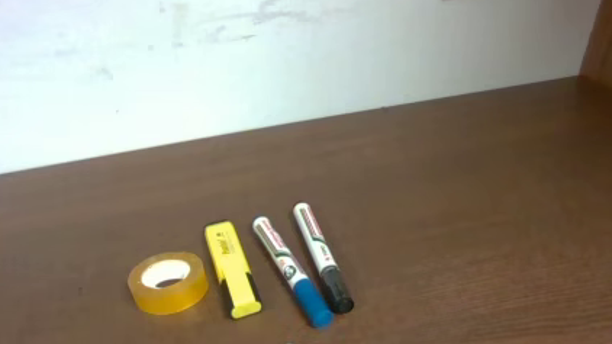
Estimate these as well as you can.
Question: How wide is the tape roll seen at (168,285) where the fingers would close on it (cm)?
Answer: About 6 centimetres.

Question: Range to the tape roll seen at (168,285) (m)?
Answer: About 0.36 metres.

